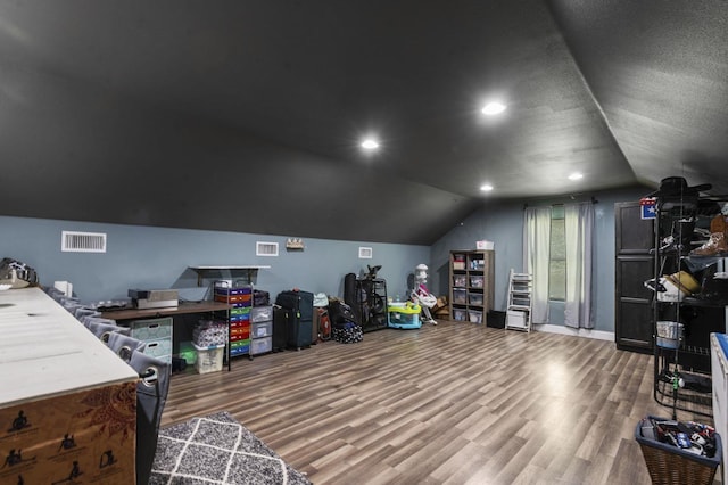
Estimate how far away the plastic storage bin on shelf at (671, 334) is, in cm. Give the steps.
Endpoints: (655, 336), (683, 336)
True span ≈ 27.0 cm
Span in pixels = 683 - 655 = 28 px
Focal length ≈ 350 px
Depth = focal length * true span / span in pixels = 350 * 27.0 / 28 = 337.5 cm
